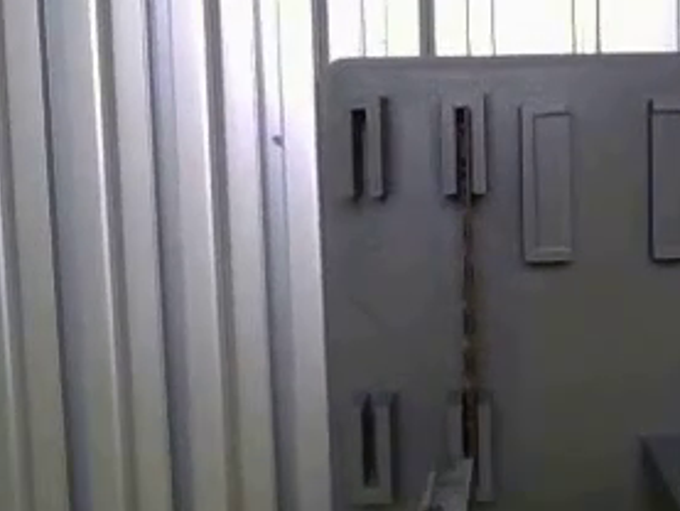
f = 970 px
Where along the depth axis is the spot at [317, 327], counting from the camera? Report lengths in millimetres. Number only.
374

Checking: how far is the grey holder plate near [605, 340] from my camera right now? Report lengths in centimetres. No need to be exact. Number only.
35

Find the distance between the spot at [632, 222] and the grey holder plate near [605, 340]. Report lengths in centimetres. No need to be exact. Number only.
5

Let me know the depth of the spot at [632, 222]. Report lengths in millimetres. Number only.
345

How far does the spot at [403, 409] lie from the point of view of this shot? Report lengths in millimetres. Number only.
366

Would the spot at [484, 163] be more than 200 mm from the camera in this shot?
yes

